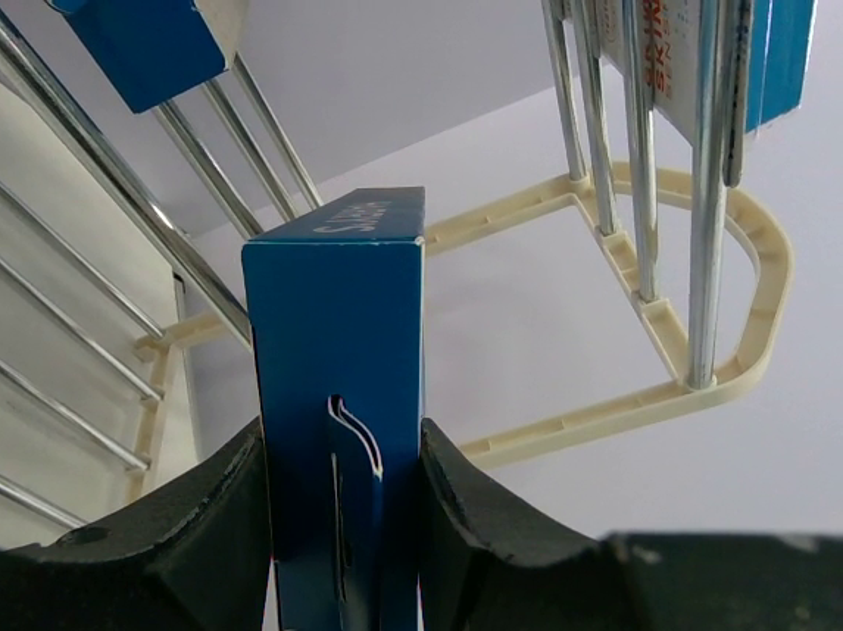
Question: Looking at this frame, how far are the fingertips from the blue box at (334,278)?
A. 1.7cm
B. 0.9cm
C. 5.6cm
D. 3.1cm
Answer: C

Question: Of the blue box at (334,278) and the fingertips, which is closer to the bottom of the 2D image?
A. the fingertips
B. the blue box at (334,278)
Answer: A

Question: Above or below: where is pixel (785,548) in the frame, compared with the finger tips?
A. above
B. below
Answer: B

